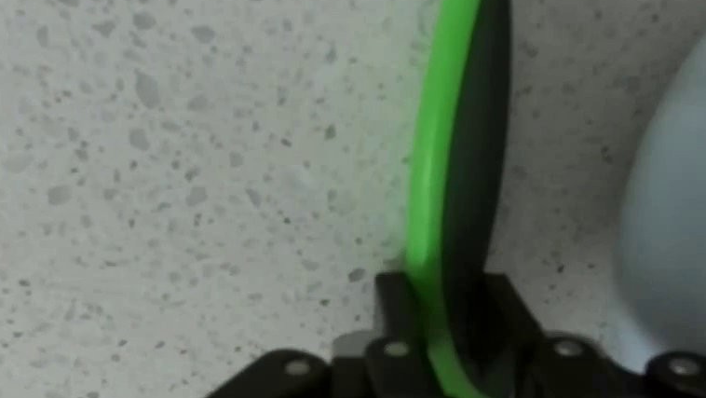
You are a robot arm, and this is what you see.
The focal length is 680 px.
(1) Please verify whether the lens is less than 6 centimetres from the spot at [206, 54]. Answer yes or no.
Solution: no
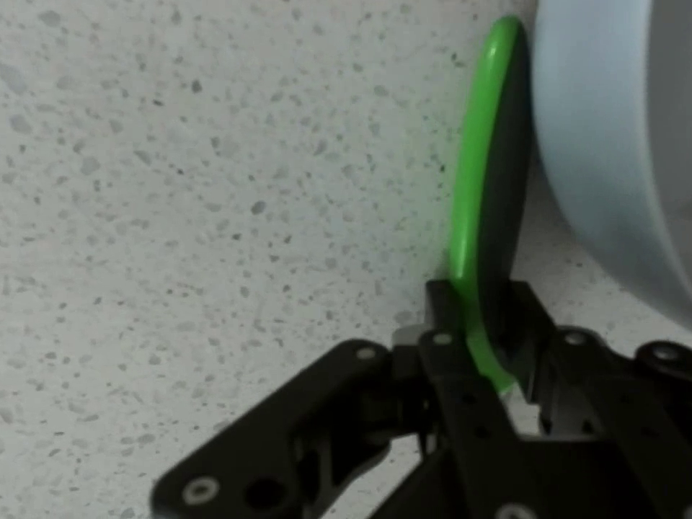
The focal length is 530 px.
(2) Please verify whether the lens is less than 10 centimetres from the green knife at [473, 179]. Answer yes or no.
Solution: no
